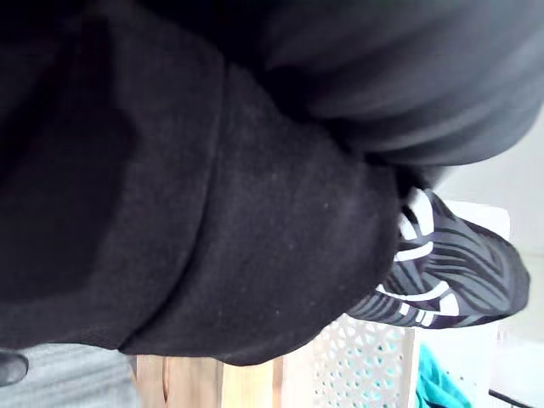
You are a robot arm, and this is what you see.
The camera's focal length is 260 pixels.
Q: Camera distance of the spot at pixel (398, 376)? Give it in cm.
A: 21.9 cm
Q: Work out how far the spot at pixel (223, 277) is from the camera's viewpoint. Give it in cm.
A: 6.3 cm
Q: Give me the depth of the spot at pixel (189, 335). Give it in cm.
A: 6.9 cm
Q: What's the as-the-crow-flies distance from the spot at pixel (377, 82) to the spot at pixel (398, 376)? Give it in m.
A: 0.250 m
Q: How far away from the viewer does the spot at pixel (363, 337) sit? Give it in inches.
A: 9.7 in
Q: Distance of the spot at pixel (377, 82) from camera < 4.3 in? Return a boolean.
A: true
